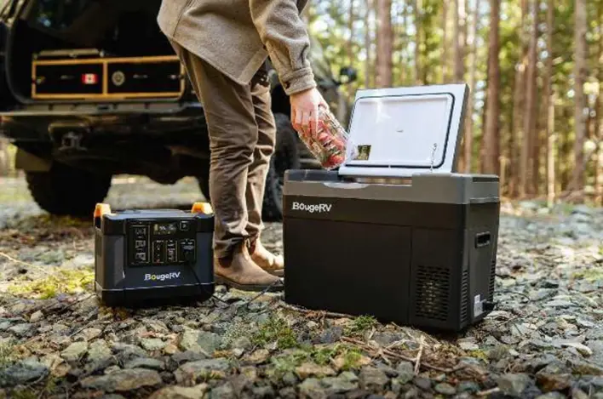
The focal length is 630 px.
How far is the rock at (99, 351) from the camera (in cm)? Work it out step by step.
Edge pixels: (87, 352), (112, 352)
Real size ≈ 7.9 cm
Size in the image = 112 − 87 = 25 px
Distance from the camera = focal length × real size ÷ size in the image = 630 × 7.9 ÷ 25 = 199.1 cm
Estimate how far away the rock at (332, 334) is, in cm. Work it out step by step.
Edge pixels: (319, 338), (342, 331)
Real size ≈ 8.4 cm
Size in the image = √((342 − 319)² + (338 − 331)²) = 24 px
Distance from the camera = focal length × real size ÷ size in the image = 630 × 8.4 ÷ 24 = 220.5 cm
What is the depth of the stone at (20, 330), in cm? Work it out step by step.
Edge pixels: (8, 329), (32, 327)
Real size ≈ 8.9 cm
Size in the image = √((32 − 8)² + (329 − 327)²) = 24 px
Distance from the camera = focal length × real size ÷ size in the image = 630 × 8.9 ÷ 24 = 233.6 cm
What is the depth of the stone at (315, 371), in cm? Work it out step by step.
Edge pixels: (294, 372), (333, 369)
Real size ≈ 11.7 cm
Size in the image = √((333 − 294)² + (372 − 369)²) = 39 px
Distance from the camera = focal length × real size ÷ size in the image = 630 × 11.7 ÷ 39 = 189.0 cm
